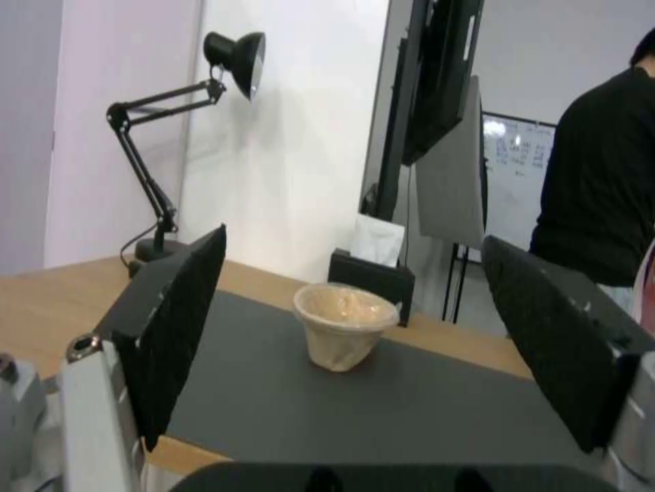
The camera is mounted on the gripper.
| depth reading for the surface at (240, 403) | 0.361 metres |
| pixel of the beige bowl | (345, 334) |
